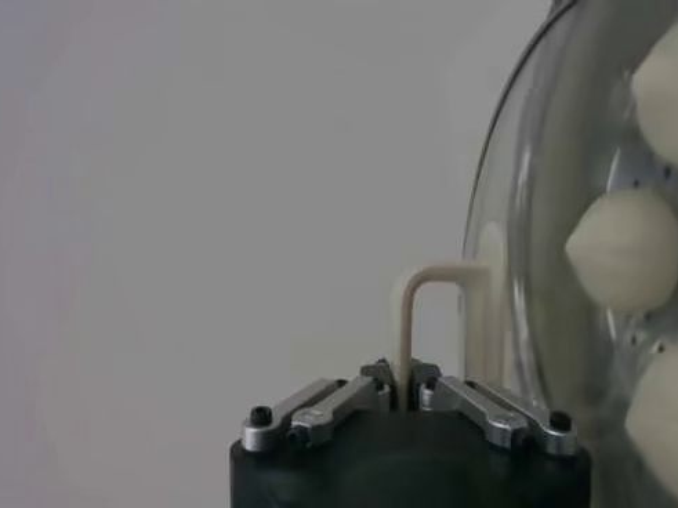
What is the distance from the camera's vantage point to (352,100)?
50.0 cm

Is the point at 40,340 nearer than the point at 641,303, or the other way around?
the point at 641,303

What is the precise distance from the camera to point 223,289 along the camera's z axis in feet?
1.688

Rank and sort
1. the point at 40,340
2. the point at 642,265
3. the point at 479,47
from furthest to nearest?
the point at 40,340
the point at 479,47
the point at 642,265

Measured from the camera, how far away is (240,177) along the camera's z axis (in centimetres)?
51.2

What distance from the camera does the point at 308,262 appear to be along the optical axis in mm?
507

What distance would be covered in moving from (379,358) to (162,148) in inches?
13.10

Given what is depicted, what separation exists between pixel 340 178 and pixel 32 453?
0.456m

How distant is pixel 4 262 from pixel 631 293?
60.6cm

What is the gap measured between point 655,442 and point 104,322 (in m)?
0.526

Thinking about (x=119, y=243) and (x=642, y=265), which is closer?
(x=642, y=265)

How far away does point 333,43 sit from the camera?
50.1cm

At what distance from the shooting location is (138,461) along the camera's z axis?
0.522m

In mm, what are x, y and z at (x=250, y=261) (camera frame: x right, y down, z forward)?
(-96, 8, 512)

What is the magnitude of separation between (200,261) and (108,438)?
222 millimetres

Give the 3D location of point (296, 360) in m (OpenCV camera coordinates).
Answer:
(-0.046, 0.118, 0.509)

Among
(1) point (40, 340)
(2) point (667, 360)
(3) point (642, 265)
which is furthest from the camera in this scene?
(1) point (40, 340)

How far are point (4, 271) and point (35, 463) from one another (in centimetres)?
21.5

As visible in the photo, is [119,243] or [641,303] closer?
[641,303]

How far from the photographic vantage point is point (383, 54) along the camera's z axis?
49.7cm

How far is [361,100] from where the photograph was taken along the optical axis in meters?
0.500

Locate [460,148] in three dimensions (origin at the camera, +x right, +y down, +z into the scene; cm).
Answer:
(13.5, -11.6, 49.1)

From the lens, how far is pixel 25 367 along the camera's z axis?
0.531 metres
